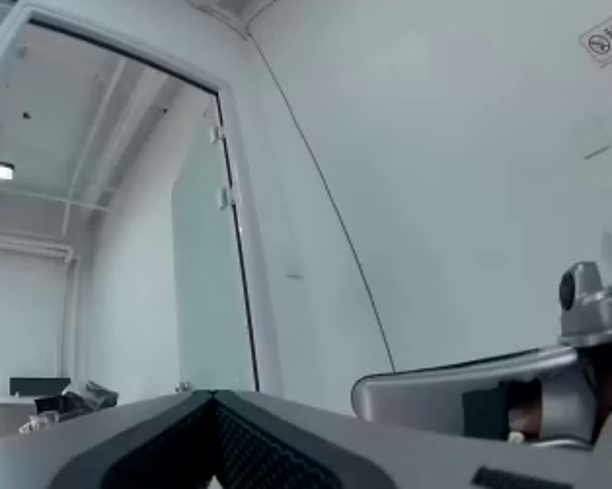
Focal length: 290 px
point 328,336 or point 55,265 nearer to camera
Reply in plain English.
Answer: It looks like point 328,336 is nearer.
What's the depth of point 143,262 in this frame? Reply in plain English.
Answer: It's about 236 centimeters away.
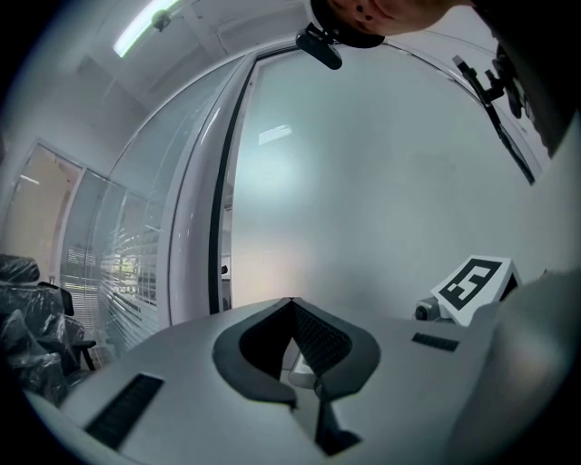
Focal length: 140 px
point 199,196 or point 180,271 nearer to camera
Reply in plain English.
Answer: It looks like point 180,271 is nearer.
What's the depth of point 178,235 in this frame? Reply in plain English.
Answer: It's about 15 centimeters away.
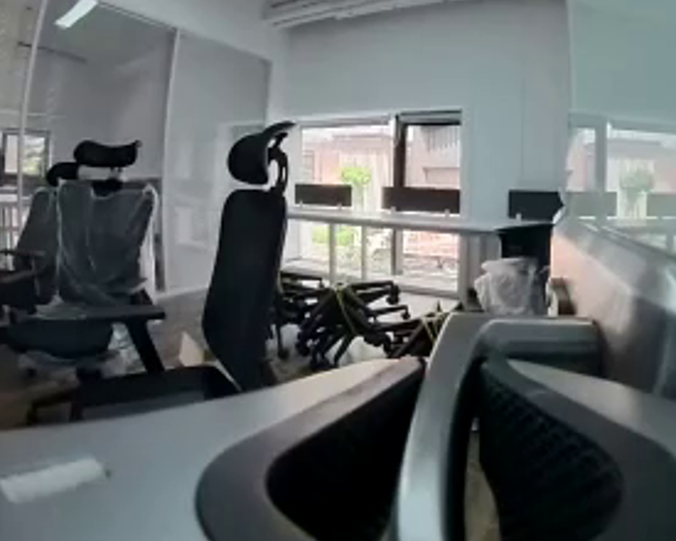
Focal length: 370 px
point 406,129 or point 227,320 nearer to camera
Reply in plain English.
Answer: It looks like point 227,320 is nearer.
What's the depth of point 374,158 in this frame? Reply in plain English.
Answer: It's about 404 centimeters away.
